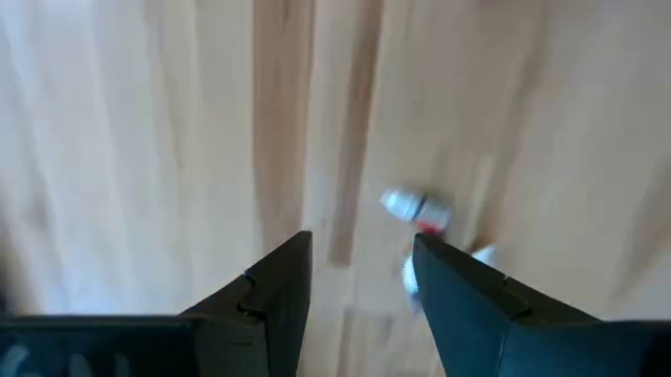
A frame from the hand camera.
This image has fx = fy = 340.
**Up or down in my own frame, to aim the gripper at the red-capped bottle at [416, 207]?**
Move the gripper down.

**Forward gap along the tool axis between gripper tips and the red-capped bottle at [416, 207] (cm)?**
13.0 centimetres along the approach axis.

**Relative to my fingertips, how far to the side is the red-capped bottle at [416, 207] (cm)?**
Roughly 4.6 centimetres right.

